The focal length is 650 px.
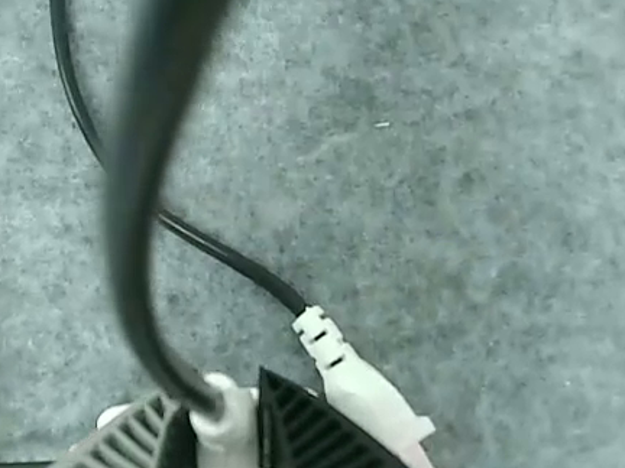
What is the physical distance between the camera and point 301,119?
158 mm

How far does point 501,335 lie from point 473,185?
0.037 metres

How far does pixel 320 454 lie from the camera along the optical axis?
10.1 cm

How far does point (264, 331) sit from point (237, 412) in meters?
0.038

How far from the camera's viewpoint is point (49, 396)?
5.78 inches

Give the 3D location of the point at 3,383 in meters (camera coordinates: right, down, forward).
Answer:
(-0.071, 0.034, 0.145)

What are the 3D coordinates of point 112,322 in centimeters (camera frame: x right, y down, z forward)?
(-4.7, 2.1, 14.9)

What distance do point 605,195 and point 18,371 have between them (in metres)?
0.148

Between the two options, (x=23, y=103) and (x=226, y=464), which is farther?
(x=23, y=103)

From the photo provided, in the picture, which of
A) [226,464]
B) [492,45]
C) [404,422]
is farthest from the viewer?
[492,45]

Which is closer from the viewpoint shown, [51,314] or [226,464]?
[226,464]

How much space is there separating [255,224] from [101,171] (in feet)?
0.121

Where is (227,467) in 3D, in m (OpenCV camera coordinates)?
(-0.015, 0.043, 0.116)

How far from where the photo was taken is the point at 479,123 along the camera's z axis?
16.4 centimetres

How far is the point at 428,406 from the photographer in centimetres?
15.9

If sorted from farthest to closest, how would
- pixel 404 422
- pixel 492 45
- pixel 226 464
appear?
pixel 492 45
pixel 404 422
pixel 226 464

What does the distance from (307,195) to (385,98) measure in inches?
1.18

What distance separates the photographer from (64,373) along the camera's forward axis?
5.80 inches

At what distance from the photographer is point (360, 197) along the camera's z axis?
0.523 feet

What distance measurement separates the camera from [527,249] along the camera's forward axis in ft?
0.539

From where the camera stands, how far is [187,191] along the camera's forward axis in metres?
0.154

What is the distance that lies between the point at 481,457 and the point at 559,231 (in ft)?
0.192
